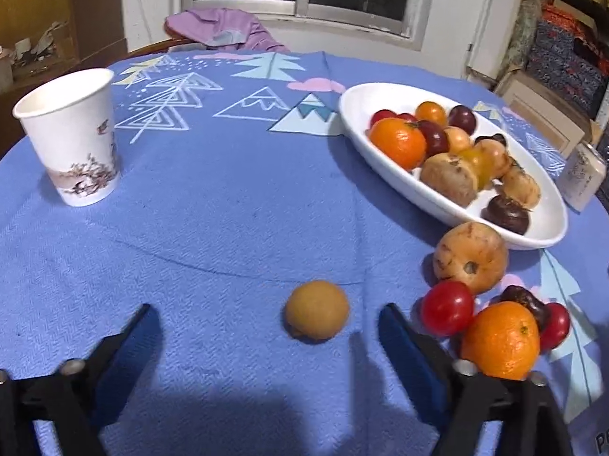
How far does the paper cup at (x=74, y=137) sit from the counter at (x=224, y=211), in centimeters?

Approximately 10.9 centimeters.

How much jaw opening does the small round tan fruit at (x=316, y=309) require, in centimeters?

That'd be about 2.9 centimeters.

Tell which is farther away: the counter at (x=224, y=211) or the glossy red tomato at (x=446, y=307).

That would be the counter.

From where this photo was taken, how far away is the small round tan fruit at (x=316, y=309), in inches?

4.7 inches from the camera.

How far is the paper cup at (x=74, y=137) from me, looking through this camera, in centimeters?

14.4 centimeters from the camera.

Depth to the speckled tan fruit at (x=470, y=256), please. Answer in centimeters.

That's 13.2 centimeters.

